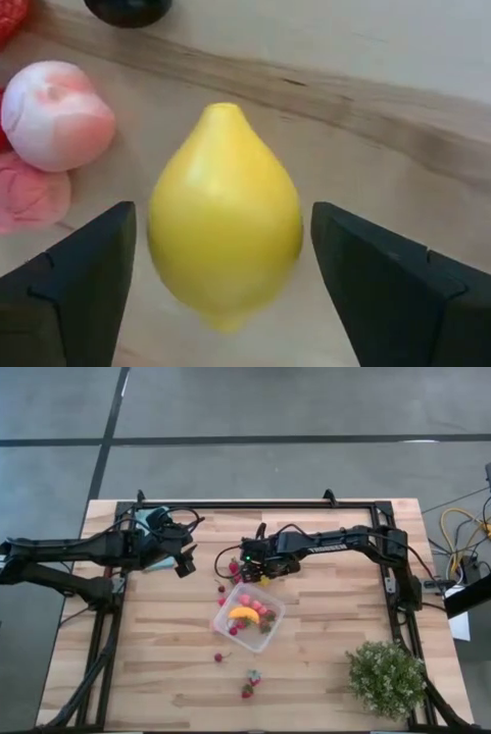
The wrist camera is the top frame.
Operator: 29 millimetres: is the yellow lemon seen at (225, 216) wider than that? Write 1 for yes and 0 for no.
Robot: 1
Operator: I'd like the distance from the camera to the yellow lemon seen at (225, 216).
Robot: Approx. 9.6 centimetres
